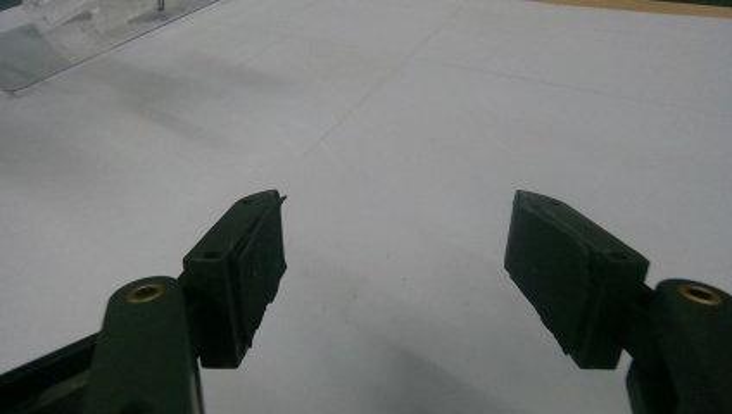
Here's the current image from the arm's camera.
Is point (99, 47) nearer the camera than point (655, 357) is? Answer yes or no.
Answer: no
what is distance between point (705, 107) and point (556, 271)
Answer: about 25.3 cm
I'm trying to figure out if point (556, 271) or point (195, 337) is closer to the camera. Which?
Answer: point (195, 337)
